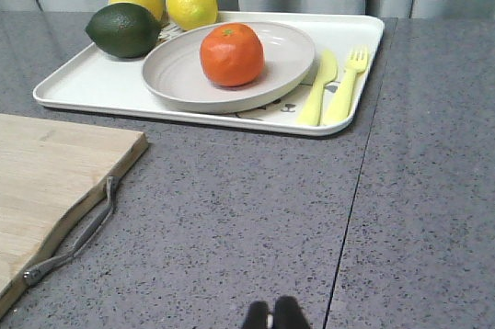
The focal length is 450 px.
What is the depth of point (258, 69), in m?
0.501
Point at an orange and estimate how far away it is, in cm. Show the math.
Location: (231, 51)
Edge pixels: (228, 23), (235, 86)
Size in pixels = √((235 − 228)² + (86 − 23)²) = 63 px
True size ≈ 6.8 cm
Distance = focal length × true size / size in pixels = 450 × 6.8 / 63 = 48.6 cm
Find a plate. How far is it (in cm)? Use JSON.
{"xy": [174, 75], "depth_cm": 55.6}
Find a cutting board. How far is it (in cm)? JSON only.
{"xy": [45, 169], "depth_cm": 41.7}
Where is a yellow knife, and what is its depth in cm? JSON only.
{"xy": [308, 117], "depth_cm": 45.6}
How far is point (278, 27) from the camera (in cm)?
58.0
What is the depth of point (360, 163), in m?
0.408
